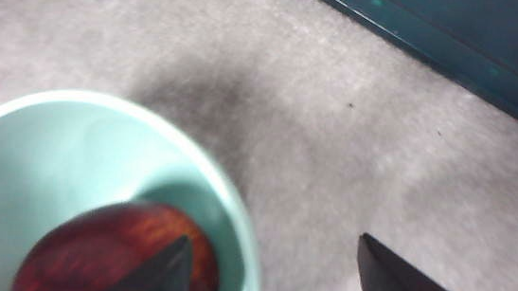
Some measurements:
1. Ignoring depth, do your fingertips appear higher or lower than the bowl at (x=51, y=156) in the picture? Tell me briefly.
The fingertips are lower in the picture.
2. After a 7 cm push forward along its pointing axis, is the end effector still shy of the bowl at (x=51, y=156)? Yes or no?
no
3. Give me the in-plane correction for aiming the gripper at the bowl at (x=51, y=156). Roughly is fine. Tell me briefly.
Correction is 8 cm to the left and 1 cm up.
